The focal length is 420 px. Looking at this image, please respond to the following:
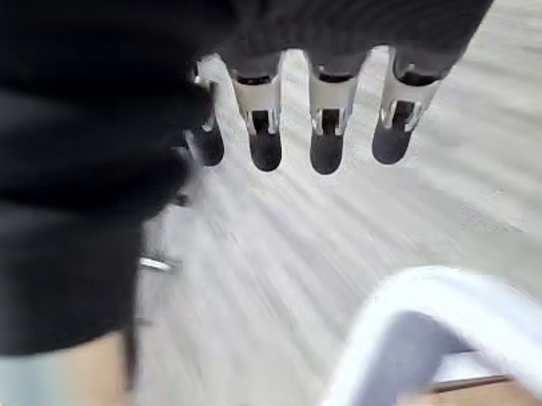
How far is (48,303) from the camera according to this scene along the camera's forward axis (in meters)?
0.088

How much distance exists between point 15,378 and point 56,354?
0.037ft

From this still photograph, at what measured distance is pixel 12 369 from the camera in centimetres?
9.4

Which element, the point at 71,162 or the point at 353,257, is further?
the point at 353,257

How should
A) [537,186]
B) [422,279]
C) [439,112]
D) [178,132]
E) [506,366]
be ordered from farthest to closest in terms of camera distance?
[439,112], [537,186], [422,279], [506,366], [178,132]

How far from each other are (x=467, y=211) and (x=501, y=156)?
0.349ft

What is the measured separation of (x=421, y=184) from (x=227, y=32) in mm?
823

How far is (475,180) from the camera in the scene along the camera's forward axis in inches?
29.88

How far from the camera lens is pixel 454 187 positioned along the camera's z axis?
792 mm

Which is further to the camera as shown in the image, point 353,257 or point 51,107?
point 353,257

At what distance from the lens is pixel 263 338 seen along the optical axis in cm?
124.1

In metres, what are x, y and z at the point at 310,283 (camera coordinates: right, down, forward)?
(0.103, 0.214, 1.092)

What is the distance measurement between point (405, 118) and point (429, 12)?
0.075 meters

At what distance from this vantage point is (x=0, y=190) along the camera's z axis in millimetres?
73

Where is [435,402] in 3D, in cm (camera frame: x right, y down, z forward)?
(7.1, 8.6, 17.6)

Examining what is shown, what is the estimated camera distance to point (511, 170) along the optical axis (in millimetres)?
709

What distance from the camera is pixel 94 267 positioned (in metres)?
0.089

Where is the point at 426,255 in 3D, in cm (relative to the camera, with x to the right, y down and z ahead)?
(30.4, 10.5, 82.2)

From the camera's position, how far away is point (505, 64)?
2.432ft

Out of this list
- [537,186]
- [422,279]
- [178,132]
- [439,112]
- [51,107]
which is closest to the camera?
[51,107]

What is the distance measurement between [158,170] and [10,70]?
0.031 metres

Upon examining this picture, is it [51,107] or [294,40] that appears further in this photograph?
[294,40]

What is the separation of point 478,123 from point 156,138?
80.0 cm
